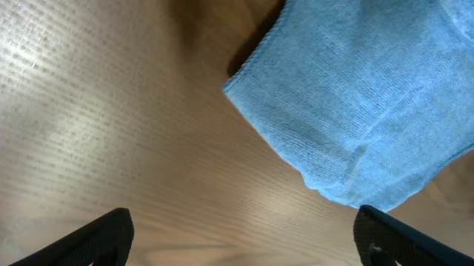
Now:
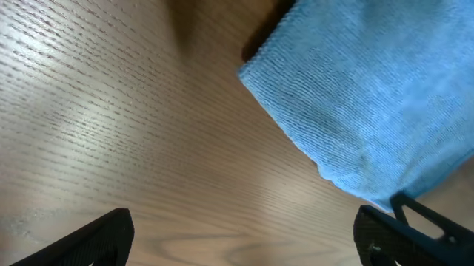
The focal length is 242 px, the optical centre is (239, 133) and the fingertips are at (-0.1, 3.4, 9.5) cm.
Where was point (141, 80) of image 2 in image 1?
[132, 94]
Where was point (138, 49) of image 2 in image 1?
[130, 66]
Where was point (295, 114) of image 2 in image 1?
[278, 125]
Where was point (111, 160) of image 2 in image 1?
[99, 170]
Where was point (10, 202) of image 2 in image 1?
out of view
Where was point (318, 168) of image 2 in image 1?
[302, 178]
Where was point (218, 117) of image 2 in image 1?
[205, 130]
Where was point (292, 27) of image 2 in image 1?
[273, 45]
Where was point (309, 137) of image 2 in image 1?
[292, 148]
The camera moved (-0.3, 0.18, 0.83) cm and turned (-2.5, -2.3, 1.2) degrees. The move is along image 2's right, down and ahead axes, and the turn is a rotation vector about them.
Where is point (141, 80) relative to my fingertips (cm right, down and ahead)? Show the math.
Same point in image 1: (132, 94)
Lens distortion: small
Corrected for the turn = (132, 94) rotated by (2.5, 2.3, -1.2) degrees = (142, 86)
Parallax in y = 86 - 80 = 6 px, too small to triangulate
Depth ≈ 13.4 cm
Right of the camera = (x - centre x) × depth / focal length = (141 - 239) × 13.4 / 242 = -5.4 cm
Down from the camera = (y - centre y) × depth / focal length = (80 - 133) × 13.4 / 242 = -2.9 cm
From the fingertips = (right, down, depth) - fingertips = (-5.4, -2.9, 13.4) - (-0.1, 3.4, 9.5) = (-5.3, -6.3, 3.9) cm
If I closed now, would that point be between the fingertips? no
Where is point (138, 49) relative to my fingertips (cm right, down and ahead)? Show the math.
Same point in image 1: (130, 66)
Lens distortion: small
Corrected for the turn = (130, 66) rotated by (2.5, 2.3, -1.2) degrees = (139, 58)
Parallax in y = 58 - 49 = 9 px, too small to triangulate
Depth ≈ 12.4 cm
Right of the camera = (x - centre x) × depth / focal length = (138 - 239) × 12.4 / 242 = -5.2 cm
Down from the camera = (y - centre y) × depth / focal length = (49 - 133) × 12.4 / 242 = -4.3 cm
From the fingertips = (right, down, depth) - fingertips = (-5.2, -4.3, 12.4) - (-0.1, 3.4, 9.5) = (-5.1, -7.7, 2.9) cm
If I closed now, would that point be between the fingertips? no
